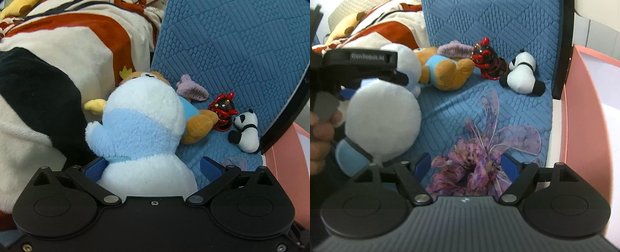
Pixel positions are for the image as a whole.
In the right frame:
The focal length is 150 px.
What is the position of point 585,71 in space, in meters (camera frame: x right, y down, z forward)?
(0.164, -0.074, 0.142)

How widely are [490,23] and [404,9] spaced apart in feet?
1.234

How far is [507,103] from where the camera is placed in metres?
0.262

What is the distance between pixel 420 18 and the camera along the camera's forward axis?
0.365 m

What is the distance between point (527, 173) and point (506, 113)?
17.8 centimetres

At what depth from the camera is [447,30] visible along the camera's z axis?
12.92 inches

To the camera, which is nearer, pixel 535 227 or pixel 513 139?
pixel 535 227

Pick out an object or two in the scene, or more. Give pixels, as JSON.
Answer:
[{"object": "purple ribbon flower", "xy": [479, 156]}]

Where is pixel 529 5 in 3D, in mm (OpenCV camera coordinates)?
(109, -206, 173)

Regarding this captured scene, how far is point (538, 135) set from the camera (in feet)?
0.692

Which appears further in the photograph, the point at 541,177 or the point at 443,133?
the point at 443,133

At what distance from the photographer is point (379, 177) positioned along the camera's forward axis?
0.070 m

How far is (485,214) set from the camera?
4.9cm

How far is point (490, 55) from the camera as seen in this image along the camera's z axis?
27.3cm

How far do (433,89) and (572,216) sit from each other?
33.5 centimetres

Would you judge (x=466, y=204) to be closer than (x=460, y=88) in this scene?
Yes

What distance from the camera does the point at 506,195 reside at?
0.198 feet

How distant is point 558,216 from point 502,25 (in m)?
0.309
